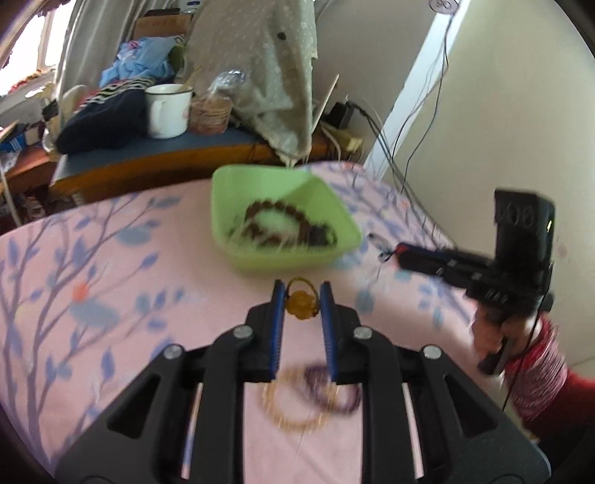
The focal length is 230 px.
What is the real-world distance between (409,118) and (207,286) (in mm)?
634

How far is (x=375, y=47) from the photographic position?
42.3 centimetres

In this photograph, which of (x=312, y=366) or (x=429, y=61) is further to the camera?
(x=429, y=61)

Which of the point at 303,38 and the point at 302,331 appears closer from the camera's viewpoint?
the point at 302,331

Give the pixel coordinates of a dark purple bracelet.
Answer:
(335, 391)

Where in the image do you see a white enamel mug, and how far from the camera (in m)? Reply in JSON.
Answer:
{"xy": [167, 110], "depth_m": 0.284}

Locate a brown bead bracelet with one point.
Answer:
(294,223)

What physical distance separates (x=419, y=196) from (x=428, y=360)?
636 mm

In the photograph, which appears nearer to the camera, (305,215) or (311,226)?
(311,226)

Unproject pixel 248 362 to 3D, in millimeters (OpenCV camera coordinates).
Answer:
(-18, 43, 67)

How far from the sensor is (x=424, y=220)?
19.12 inches

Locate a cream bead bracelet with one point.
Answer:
[294, 406]

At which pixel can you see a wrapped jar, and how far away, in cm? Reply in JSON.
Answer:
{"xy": [212, 112], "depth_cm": 34.1}

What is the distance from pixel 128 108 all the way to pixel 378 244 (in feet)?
1.530

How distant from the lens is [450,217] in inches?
20.94

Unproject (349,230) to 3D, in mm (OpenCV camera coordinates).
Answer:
(61, -6, 291)

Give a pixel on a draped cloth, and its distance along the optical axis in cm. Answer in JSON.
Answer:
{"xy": [275, 75], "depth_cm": 33.6}

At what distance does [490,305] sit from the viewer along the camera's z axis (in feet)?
0.378

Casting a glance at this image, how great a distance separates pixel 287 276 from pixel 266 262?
42 millimetres

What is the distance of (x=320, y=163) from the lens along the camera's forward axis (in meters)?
0.488

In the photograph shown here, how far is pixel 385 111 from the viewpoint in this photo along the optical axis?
47.7 cm

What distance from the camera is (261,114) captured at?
0.397 meters

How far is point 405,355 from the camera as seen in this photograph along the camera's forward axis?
0.233ft
